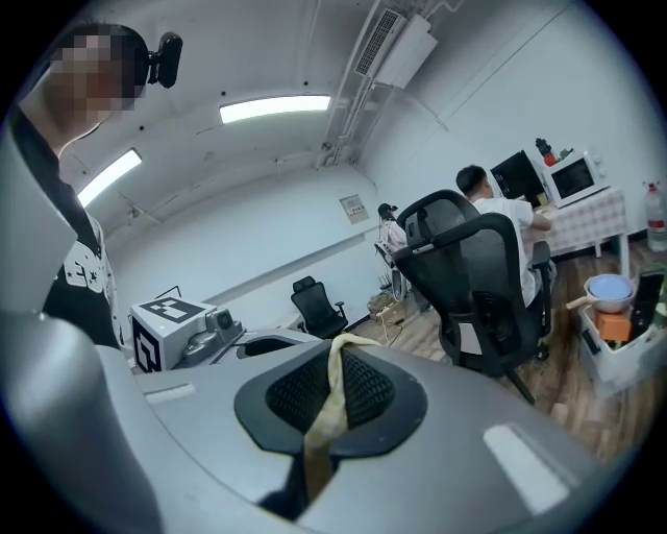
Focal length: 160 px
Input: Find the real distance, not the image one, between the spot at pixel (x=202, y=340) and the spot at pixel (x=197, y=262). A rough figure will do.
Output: Looks like 2.82 m.
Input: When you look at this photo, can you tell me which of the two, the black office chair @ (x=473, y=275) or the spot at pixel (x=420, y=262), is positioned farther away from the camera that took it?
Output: The spot at pixel (x=420, y=262) is more distant.
